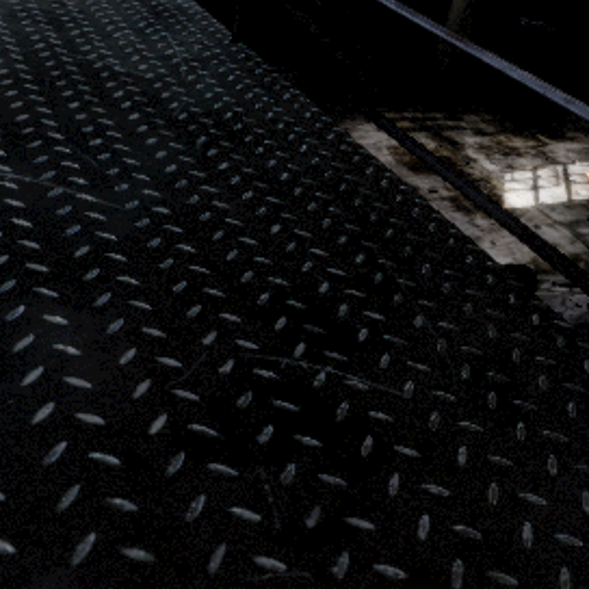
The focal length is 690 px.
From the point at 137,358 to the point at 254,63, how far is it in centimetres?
140

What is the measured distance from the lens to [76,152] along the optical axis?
1492 mm

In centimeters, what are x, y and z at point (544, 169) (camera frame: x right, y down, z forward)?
(487, -241, 1290)

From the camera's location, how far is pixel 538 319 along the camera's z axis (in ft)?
4.43

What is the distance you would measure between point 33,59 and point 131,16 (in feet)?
1.94

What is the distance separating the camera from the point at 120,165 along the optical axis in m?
1.49

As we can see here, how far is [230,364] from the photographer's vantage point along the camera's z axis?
1.09m

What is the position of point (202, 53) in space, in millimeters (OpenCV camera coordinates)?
(-299, -780, 2163)

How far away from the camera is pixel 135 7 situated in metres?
2.40

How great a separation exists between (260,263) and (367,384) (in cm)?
33

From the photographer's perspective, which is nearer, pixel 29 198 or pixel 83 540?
pixel 83 540

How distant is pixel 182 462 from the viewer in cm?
95

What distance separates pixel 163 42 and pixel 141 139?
727 millimetres

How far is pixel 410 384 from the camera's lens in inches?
44.7

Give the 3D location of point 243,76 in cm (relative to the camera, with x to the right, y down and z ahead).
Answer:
(-16, -67, 207)

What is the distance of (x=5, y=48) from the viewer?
1.85m

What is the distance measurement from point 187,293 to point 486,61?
750mm

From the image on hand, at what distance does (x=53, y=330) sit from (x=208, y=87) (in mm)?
1074

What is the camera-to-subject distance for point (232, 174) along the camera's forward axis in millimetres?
1559
